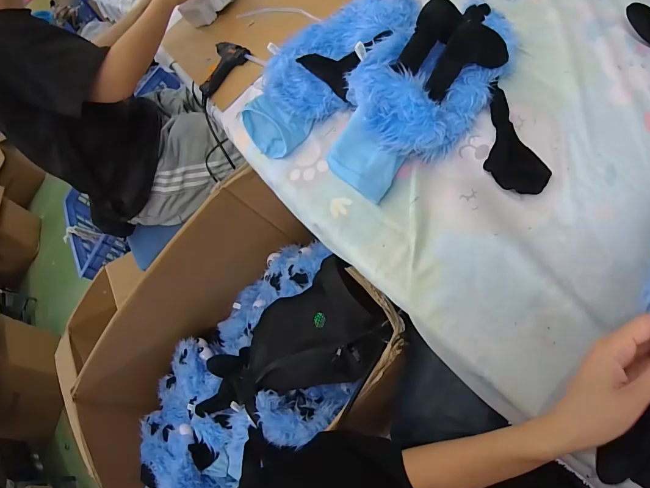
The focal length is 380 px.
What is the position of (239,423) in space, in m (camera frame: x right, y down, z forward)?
(-0.156, 0.291, 0.563)

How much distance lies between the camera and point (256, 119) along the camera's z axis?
471mm

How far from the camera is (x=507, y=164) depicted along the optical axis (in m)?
0.328

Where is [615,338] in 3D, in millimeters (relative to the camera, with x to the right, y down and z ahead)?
(183, 65, 184)

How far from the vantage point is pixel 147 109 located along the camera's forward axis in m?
0.742

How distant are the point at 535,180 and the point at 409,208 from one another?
129 mm

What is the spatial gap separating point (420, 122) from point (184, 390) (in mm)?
655

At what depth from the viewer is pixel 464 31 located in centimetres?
32.2

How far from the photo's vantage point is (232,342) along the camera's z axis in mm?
757

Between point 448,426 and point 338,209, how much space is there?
0.294 metres

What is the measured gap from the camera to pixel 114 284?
1086mm

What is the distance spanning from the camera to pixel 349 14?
455 mm

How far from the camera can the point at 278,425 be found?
49.5cm

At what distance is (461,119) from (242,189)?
394 millimetres

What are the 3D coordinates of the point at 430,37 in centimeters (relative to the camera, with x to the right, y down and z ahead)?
(9.9, -21.6, 33.7)

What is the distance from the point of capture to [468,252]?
318 millimetres

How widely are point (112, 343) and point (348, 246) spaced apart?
57.7cm
